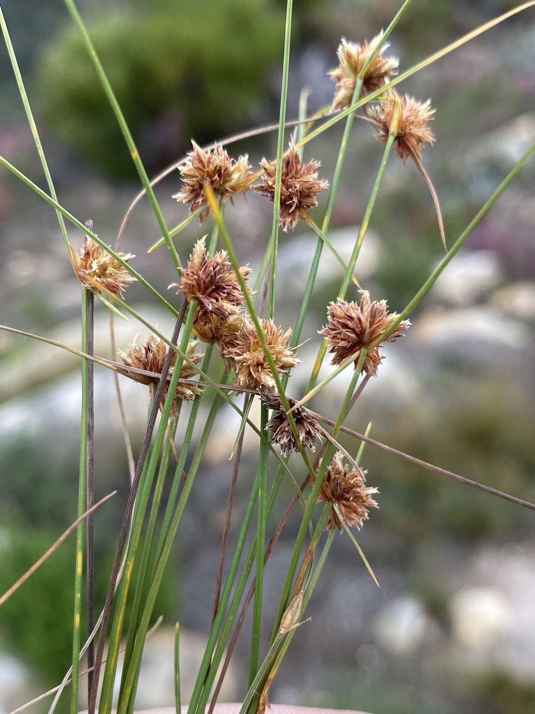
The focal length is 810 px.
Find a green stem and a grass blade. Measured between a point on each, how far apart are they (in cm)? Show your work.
Green stem: pixel (257, 325), depth ≈ 10.1 cm
Grass blade: pixel (260, 556), depth ≈ 12.5 cm
Difference across the image ≈ 3.5 cm
Depth difference = 12.5 - 10.1 = 2.4 cm
Total distance = √(difference across the image² + depth difference²) = √(3.5² + 2.4²) = 4.2 cm
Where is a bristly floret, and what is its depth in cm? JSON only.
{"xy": [360, 330], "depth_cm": 11.6}
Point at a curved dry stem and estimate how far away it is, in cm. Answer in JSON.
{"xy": [433, 197], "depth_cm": 14.1}
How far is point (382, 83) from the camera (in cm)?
14.1
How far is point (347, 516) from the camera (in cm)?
12.5
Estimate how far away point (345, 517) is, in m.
0.12
